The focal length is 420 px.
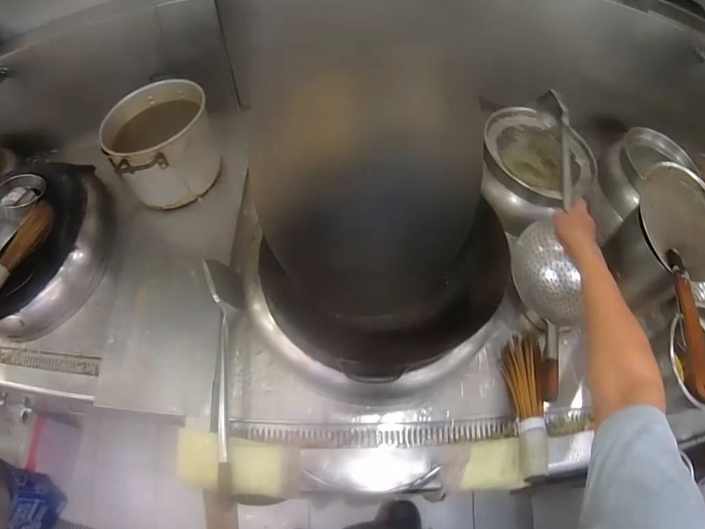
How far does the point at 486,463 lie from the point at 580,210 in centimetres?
49.3

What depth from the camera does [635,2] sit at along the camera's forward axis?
2.939 ft

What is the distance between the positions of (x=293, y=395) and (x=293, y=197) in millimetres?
470

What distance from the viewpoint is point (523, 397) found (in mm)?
764

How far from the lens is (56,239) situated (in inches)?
36.05

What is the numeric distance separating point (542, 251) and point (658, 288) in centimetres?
42.4

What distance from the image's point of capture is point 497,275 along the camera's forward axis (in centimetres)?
69.9

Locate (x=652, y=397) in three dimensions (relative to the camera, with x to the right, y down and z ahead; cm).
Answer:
(33.6, 14.2, 36.1)

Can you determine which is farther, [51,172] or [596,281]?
[51,172]

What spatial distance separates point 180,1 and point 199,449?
3.601 feet

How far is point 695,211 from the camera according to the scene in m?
0.814

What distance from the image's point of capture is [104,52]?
0.963m

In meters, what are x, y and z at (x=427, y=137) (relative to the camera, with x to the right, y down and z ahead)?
(0.195, -0.327, 1.035)

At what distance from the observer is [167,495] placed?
4.558 feet

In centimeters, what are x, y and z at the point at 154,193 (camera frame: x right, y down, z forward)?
(-49.5, -18.3, 96.3)

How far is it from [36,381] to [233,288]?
0.577m

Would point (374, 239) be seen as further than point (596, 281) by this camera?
Yes

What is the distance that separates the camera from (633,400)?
0.369 metres

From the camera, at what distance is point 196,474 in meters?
0.692

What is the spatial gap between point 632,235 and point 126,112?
4.506 ft
